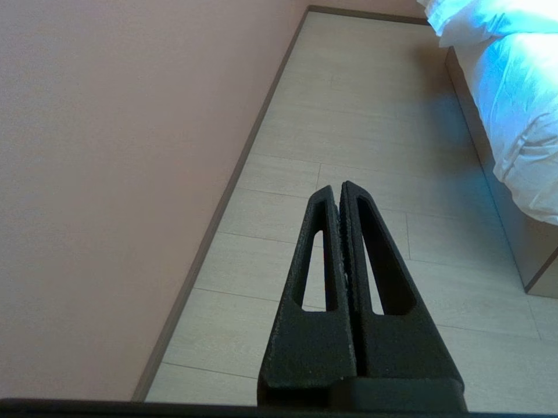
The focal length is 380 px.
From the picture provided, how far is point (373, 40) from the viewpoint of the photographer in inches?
87.50

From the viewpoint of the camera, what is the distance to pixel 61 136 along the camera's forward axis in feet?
1.435

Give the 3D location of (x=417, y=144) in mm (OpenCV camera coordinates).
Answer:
(540, -250, 1438)

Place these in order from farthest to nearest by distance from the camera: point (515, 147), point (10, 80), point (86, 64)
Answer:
point (515, 147) > point (86, 64) > point (10, 80)

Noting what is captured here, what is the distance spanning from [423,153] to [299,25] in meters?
1.297

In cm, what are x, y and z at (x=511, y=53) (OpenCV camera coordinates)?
(54.0, -36.0, 83.9)

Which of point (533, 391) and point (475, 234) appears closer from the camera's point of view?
point (533, 391)

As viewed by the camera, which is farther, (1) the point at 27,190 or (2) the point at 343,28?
(2) the point at 343,28

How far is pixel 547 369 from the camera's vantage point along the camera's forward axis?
798 millimetres

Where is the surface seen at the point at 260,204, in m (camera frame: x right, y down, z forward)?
(-0.053, -0.011, 1.161)

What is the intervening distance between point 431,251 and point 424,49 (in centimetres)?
157.4

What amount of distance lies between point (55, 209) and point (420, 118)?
1475mm

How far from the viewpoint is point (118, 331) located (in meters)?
0.626

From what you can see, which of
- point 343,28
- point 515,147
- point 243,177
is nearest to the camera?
point 515,147

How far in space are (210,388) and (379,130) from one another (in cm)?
113.4

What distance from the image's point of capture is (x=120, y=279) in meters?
0.608

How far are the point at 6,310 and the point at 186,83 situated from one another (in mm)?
520

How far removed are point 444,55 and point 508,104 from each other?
5.001 feet

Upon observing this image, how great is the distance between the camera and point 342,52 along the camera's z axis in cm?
207.2

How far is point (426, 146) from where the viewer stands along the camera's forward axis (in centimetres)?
142.6

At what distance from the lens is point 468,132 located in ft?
4.962

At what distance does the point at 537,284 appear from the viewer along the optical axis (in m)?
0.907

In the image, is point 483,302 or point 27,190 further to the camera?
point 483,302
